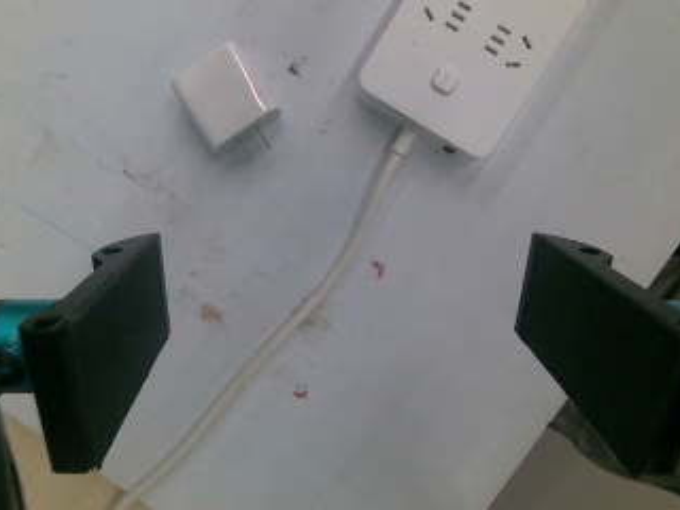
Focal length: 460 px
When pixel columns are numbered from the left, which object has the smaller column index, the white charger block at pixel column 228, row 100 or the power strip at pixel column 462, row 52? the white charger block
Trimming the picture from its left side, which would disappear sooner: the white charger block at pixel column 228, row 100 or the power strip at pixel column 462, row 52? the white charger block
